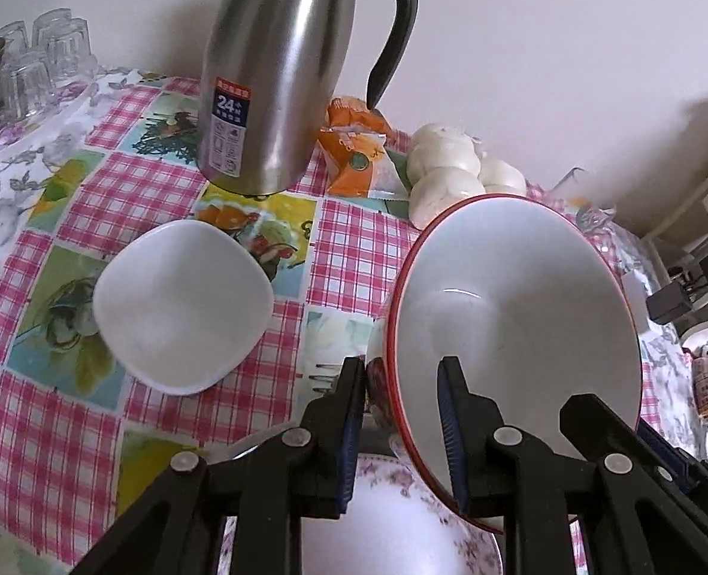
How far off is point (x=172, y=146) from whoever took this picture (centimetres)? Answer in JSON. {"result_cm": 34.5}
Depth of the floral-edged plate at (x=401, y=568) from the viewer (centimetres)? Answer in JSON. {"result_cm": 18.1}
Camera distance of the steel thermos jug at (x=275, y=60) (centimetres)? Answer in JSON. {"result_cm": 23.5}
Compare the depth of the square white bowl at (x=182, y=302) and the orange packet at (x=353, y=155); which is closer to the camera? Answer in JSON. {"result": "square white bowl"}
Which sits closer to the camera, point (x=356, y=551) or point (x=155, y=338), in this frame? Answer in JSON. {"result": "point (x=356, y=551)"}
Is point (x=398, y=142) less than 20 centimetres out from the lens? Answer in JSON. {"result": false}
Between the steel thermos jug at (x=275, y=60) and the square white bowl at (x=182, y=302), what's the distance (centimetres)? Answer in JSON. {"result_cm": 19.8}
